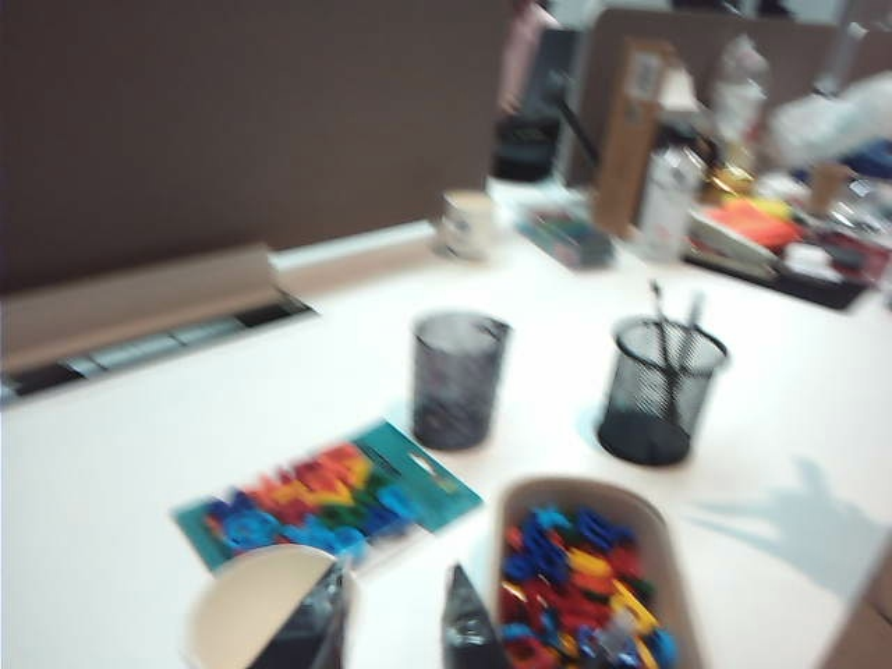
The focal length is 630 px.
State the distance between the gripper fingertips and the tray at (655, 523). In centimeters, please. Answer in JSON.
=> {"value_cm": 34.6}
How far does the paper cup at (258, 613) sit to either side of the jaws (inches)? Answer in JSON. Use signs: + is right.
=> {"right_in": -3.6}
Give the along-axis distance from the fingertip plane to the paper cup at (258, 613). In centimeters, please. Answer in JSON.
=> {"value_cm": 14.2}
